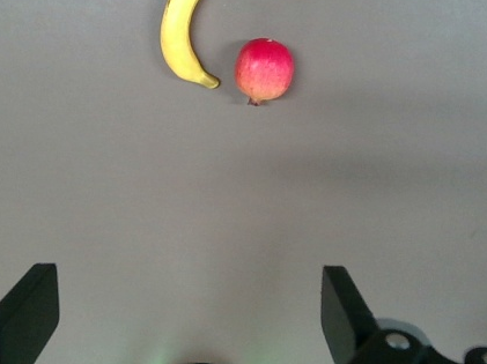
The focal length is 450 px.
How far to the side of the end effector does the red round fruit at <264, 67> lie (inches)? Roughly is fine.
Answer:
right: 3 inches
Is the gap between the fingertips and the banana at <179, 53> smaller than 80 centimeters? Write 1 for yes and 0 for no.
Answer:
1
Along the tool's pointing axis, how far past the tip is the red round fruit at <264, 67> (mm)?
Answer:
~397 millimeters
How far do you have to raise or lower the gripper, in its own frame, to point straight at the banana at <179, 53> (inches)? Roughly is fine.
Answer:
up: 4 inches
